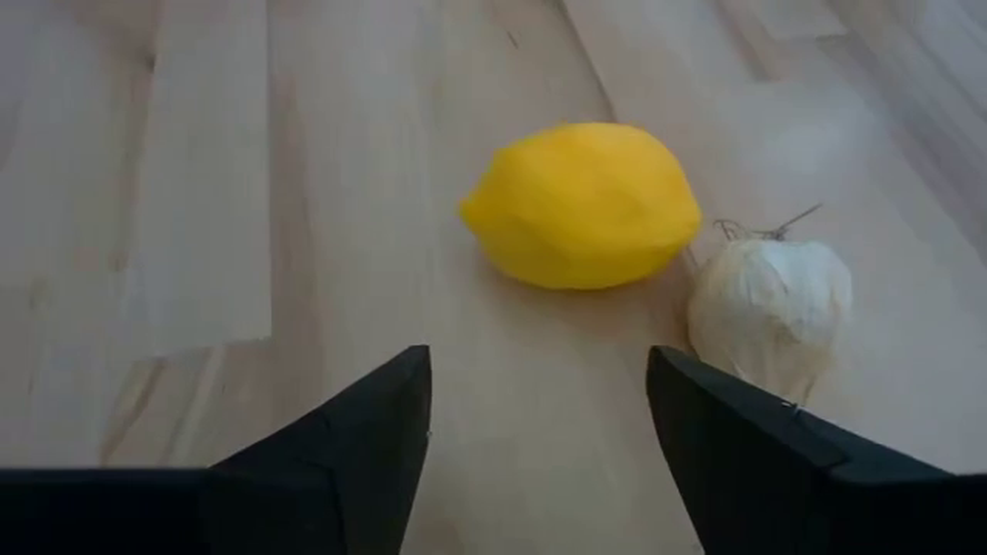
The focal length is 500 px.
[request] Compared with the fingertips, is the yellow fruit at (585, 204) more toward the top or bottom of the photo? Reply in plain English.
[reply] The yellow fruit at (585, 204) is nearer the top of the photo than the fingertips.
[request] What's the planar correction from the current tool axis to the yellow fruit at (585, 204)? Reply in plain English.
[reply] Go 0.5 in to the right and 1.1 in up.
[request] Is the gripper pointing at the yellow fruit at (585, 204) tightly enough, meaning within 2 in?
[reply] Yep
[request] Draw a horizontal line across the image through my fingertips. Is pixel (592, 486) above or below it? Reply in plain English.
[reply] In the image, pixel (592, 486) is below the fingertips.
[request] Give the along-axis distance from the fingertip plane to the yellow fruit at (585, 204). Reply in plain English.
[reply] Looks like 1.4 in.
